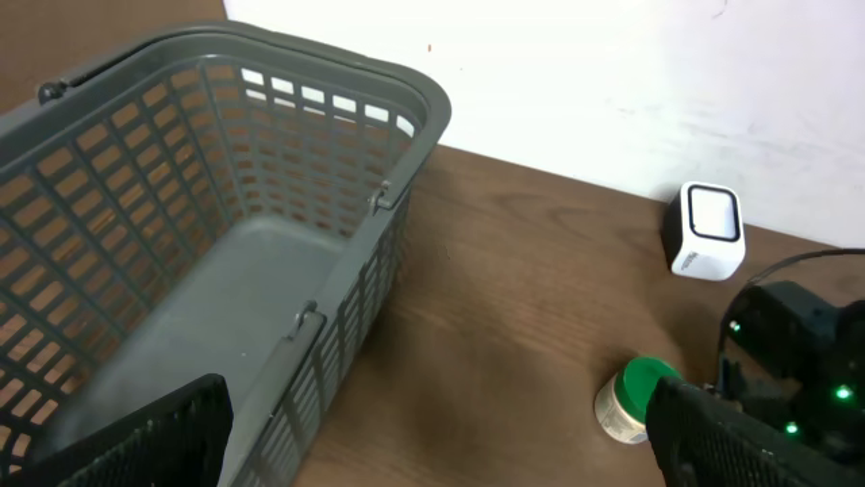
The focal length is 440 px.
What advance is still needed to bring the fingertips level with the bottle?
a. 528 mm
b. 61 mm
c. 257 mm
d. 125 mm
c
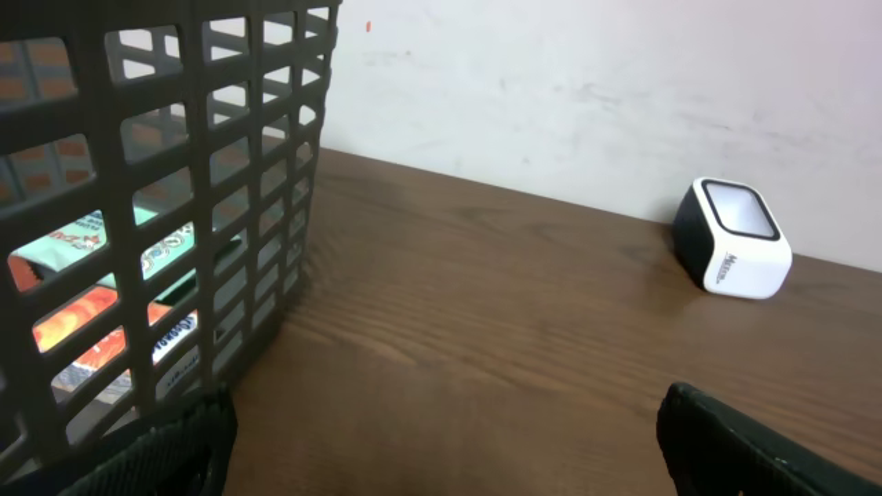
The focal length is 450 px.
What advance is still needed to bring the fingertips level with the grey basket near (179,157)?
a. 73 mm
b. 155 mm
a
